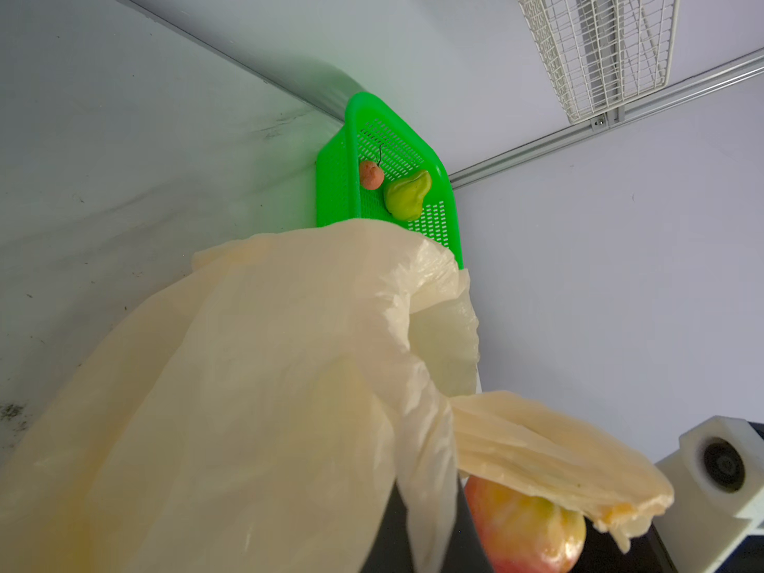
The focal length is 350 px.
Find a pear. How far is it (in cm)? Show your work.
Position in the image: (405, 192)
Endpoints: (386, 208), (429, 190)
Span in the image = sqrt((429 - 386)^2 + (208 - 190)^2) = 47 px
True span: about 7.5 cm
Depth = focal length * true span / span in the image = 350 * 7.5 / 47 = 55.9 cm
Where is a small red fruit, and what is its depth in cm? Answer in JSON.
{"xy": [517, 548], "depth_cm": 14.0}
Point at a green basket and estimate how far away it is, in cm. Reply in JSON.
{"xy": [374, 136], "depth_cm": 50.7}
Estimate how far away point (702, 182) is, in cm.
66.9
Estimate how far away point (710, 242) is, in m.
0.659
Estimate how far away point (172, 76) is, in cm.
33.4
